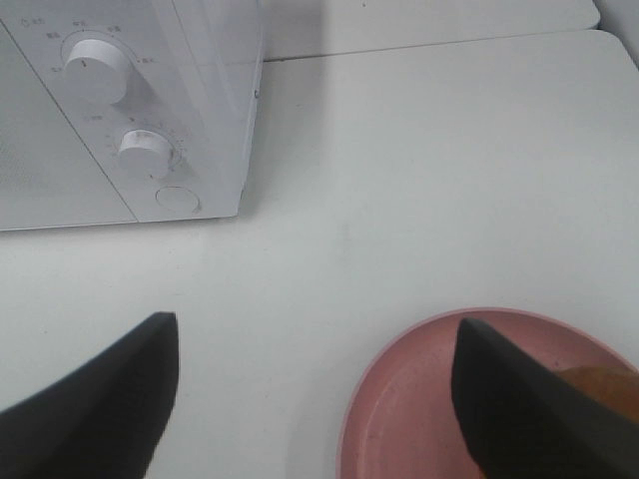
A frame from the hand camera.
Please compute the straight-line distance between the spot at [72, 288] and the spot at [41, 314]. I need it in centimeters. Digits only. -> 3.1
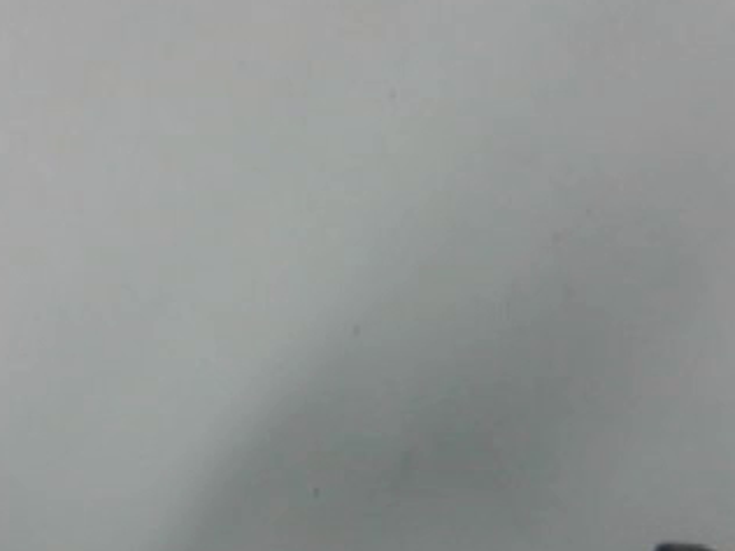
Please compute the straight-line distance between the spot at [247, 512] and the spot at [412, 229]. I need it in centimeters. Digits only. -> 8.4
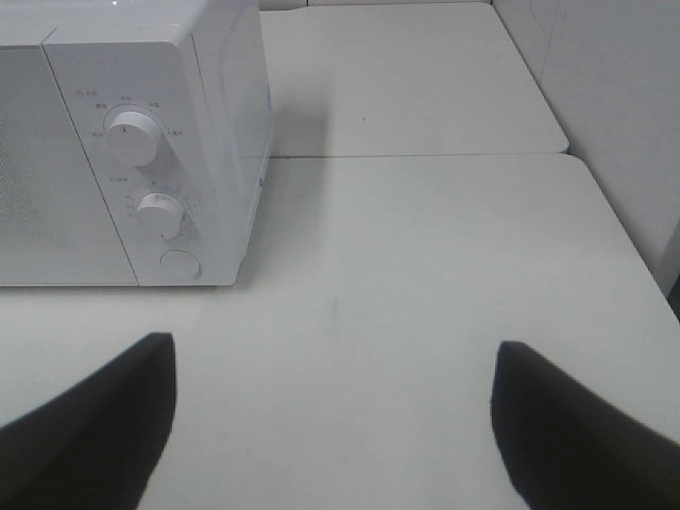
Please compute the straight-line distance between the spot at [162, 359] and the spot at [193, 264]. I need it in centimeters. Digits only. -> 39.7
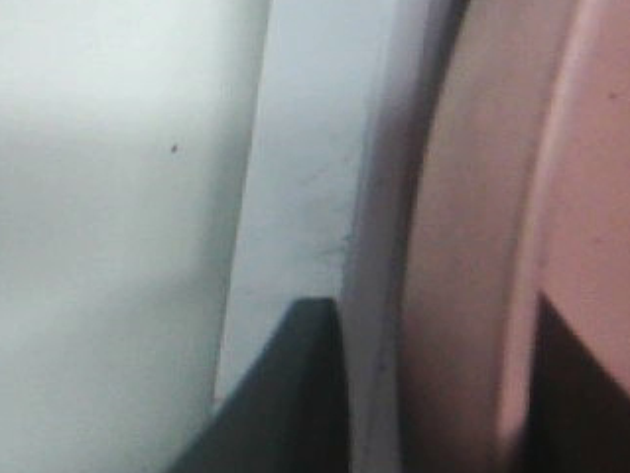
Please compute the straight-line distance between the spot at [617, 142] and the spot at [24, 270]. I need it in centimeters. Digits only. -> 9.1
